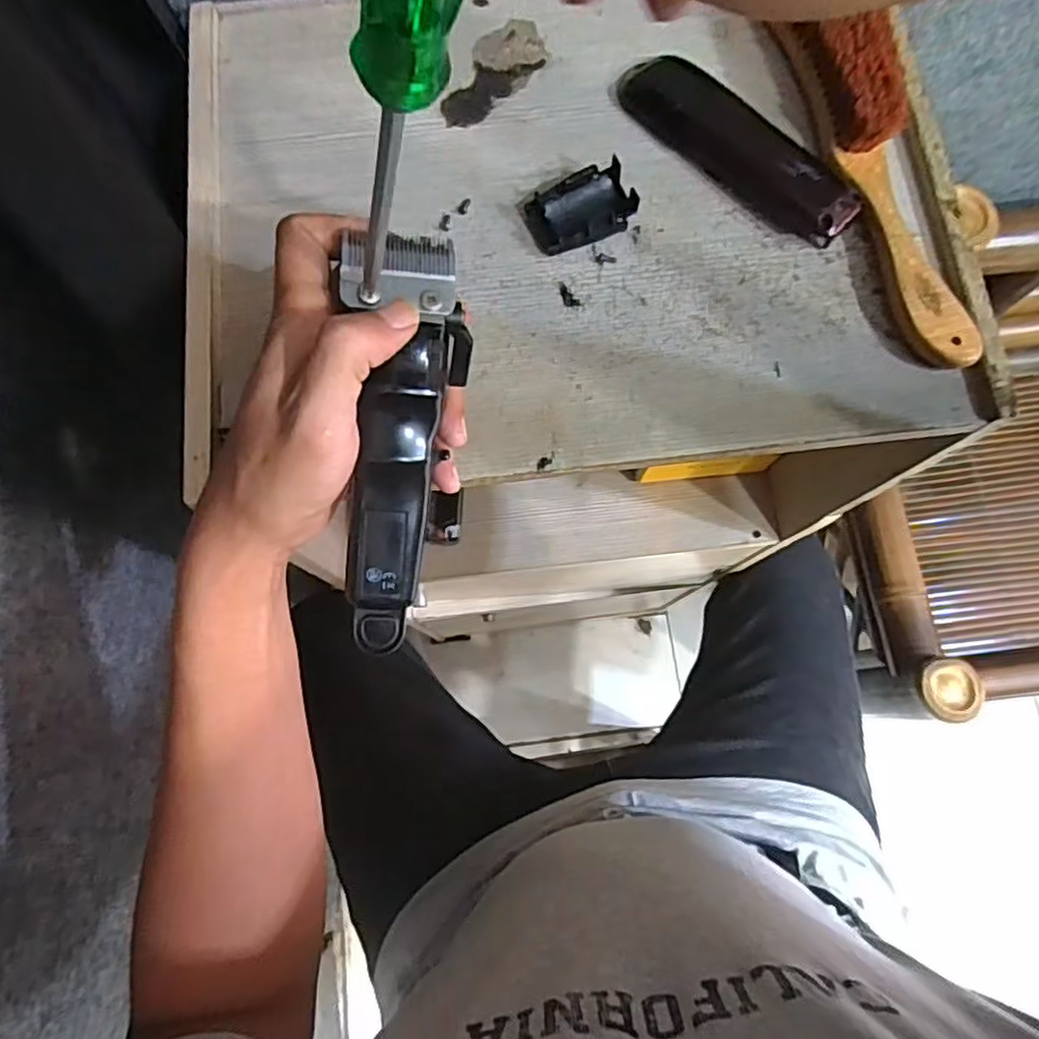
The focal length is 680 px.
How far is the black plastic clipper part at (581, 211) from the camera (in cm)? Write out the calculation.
Edges: (531, 235), (634, 189)
Physical size ≈ 5.9 cm
Apparent size = √((634 − 531)² + (235 − 189)²) = 113 px
Distance = focal length × physical size ÷ apparent size = 680 × 5.9 ÷ 113 = 35.5 cm
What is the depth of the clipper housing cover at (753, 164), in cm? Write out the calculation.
Edges: (630, 67), (842, 233)
Physical size ≈ 14.5 cm
Apparent size = √((842 − 630)² + (233 − 67)²) = 269 px
Distance = focal length × physical size ÷ apparent size = 680 × 14.5 ÷ 269 = 36.7 cm
